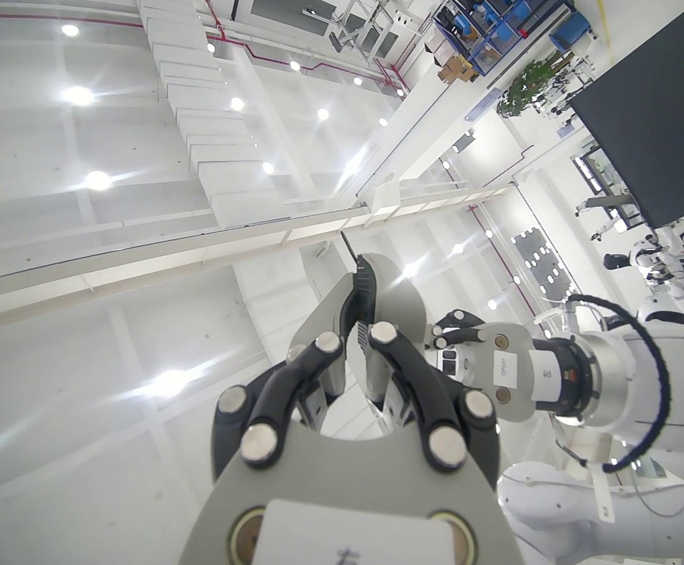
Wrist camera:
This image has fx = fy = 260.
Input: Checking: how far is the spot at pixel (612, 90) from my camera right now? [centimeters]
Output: 101.5 centimeters
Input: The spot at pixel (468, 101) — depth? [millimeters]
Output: 5165 millimeters
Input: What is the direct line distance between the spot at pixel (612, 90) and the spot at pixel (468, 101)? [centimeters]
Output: 508.7 centimeters
